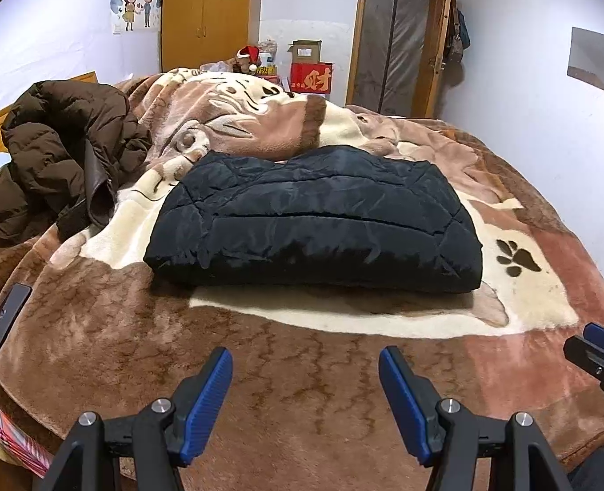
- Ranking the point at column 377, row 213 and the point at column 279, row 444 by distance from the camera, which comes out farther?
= point at column 377, row 213
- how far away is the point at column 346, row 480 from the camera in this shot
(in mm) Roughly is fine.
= 179
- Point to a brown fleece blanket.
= column 308, row 417
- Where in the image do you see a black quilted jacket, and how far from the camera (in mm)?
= column 321, row 222, 333 millimeters
